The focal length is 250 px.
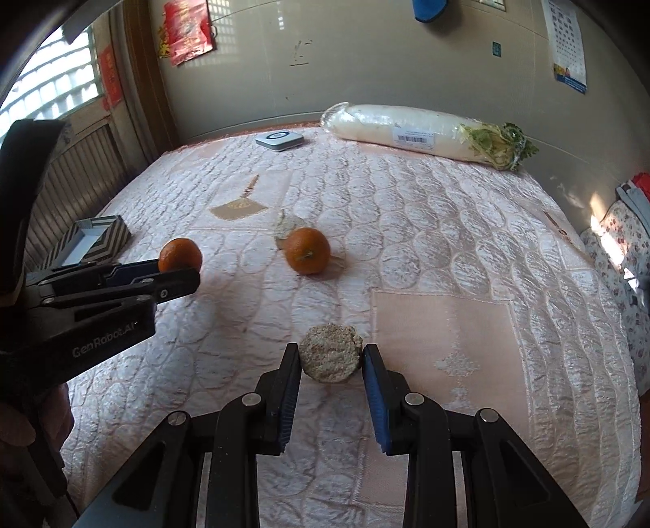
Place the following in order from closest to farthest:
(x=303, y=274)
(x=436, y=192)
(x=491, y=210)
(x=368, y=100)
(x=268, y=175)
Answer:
(x=303, y=274)
(x=491, y=210)
(x=436, y=192)
(x=268, y=175)
(x=368, y=100)

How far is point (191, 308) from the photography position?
0.17 metres

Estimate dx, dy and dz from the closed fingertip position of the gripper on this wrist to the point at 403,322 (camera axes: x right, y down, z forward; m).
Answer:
(0.047, -0.016, 0.021)

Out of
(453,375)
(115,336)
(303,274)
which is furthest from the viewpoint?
(303,274)

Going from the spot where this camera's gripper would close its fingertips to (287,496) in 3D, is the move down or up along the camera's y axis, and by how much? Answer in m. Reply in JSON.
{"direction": "down", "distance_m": 0.067}

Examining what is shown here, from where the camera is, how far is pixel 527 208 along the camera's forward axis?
21.7 centimetres

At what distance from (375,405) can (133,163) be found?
87.0 cm

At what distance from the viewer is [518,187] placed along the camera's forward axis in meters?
0.25

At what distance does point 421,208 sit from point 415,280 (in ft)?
0.31

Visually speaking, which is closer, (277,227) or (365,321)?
(365,321)

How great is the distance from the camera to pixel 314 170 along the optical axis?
29.8 cm

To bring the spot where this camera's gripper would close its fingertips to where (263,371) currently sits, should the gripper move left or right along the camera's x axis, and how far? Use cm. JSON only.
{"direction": "left", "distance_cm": 3.8}

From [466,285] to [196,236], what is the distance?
0.25m

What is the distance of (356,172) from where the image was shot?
284 millimetres

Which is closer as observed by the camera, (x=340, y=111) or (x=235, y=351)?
(x=235, y=351)

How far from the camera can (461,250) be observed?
0.606ft

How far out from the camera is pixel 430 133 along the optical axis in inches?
10.80

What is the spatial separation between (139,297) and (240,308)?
3.20 inches

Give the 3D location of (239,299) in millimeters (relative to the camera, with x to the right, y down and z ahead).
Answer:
(-63, 8, 174)

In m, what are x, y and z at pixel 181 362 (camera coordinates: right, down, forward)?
(-0.098, 0.050, 0.144)

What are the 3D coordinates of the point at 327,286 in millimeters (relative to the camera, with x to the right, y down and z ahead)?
(1, -2, 174)

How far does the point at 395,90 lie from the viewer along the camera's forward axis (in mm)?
508

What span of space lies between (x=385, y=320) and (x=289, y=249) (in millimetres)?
80

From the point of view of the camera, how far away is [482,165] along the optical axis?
0.941 feet

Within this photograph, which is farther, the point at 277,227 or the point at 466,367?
the point at 277,227

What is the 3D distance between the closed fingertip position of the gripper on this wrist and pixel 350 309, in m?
0.04

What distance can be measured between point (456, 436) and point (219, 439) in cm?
7.2
